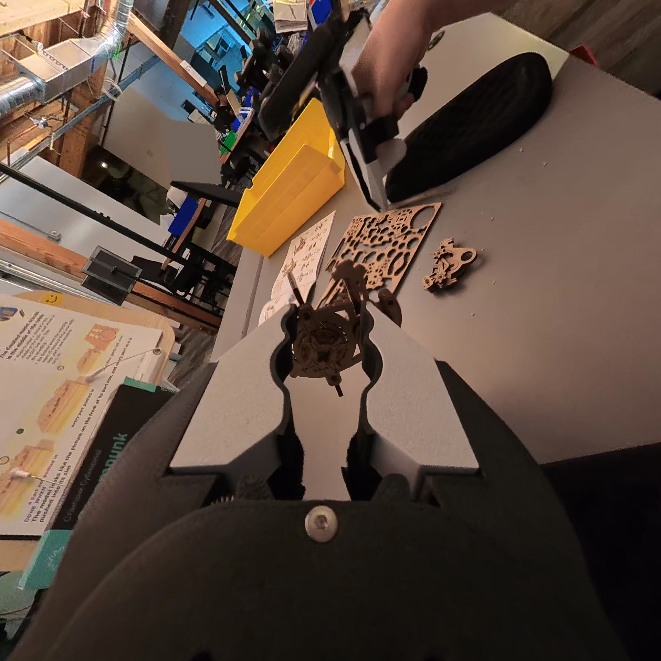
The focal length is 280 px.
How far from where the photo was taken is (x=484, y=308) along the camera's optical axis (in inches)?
8.69

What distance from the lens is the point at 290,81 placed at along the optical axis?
0.294 m

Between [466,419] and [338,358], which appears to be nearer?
[466,419]

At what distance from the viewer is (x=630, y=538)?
11.7 centimetres

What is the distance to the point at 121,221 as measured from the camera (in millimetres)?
4959

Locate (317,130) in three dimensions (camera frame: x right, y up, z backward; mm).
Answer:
(-29, 445, -617)

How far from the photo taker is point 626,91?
0.211 m

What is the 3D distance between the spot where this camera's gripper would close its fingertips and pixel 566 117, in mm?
279

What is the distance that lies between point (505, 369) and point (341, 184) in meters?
0.463

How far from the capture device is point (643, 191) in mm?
176

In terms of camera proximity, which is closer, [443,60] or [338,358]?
[338,358]

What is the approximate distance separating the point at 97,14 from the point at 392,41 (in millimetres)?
6955

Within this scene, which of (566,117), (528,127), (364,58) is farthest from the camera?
(364,58)

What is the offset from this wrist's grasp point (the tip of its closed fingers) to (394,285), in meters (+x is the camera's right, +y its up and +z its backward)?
(0.071, 0.035, -0.150)

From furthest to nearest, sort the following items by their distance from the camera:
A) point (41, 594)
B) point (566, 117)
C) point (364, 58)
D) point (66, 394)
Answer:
point (41, 594), point (66, 394), point (364, 58), point (566, 117)

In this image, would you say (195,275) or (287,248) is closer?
(287,248)

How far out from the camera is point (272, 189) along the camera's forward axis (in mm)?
525

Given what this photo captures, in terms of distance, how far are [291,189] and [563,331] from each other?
1.627 feet

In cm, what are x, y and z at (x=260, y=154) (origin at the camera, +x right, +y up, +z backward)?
(-103.1, 260.3, -410.0)

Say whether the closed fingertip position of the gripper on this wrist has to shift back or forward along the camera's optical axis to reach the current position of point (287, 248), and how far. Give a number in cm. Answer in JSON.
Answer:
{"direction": "forward", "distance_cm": 46.1}

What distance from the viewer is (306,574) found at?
0.145ft

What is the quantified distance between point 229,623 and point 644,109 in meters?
0.346

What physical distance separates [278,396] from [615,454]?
16.7 centimetres

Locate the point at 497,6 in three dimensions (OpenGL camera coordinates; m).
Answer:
(0.169, 0.327, -0.279)

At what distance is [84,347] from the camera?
415 mm

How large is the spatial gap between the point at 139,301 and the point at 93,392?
283.6cm

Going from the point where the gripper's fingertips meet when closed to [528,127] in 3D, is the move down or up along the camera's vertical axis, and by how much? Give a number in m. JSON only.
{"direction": "up", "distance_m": 0.177}
